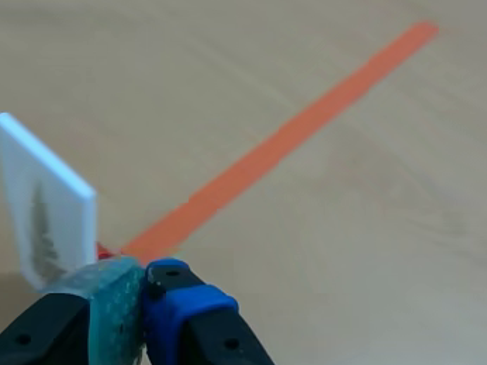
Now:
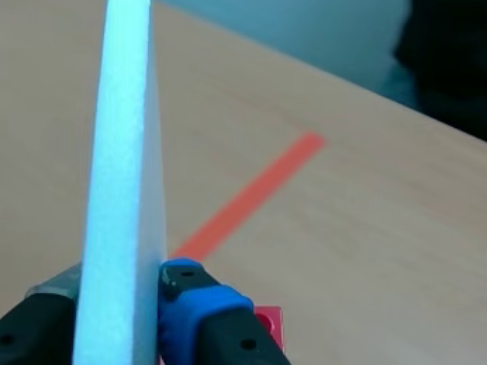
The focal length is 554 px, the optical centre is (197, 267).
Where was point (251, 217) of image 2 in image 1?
[370, 92]
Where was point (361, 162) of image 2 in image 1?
[475, 53]
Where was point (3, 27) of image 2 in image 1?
out of view
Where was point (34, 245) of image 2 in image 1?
[162, 97]
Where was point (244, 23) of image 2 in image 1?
out of view
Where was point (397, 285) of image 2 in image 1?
out of view
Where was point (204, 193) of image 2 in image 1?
[324, 66]
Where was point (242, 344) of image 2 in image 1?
on the gripper
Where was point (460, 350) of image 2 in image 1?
out of view
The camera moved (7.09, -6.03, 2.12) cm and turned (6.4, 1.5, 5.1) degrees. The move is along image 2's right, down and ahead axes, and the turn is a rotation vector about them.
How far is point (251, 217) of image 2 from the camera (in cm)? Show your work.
Same point in image 1: (370, 92)
Lens distortion: small
Corrected for the turn = (370, 92) rotated by (-6.4, -1.5, -5.1) degrees = (336, 146)
Shift in x = 336 − 251 = 85 px
Pixels from centre = 336 − 197 = 139 px
Depth = (focal length × move right − pixels from centre × move ahead) ÷ shift = (554 × 7.09 − 139 × 2.12) ÷ 85 = (3927.86 − 294.68) ÷ 85 = 3633.18 ÷ 85 = 42.7 cm
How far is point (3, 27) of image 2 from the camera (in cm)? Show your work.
Same point in image 1: out of view, so can't triangulate
Estimated depth ≈ 57.6 cm
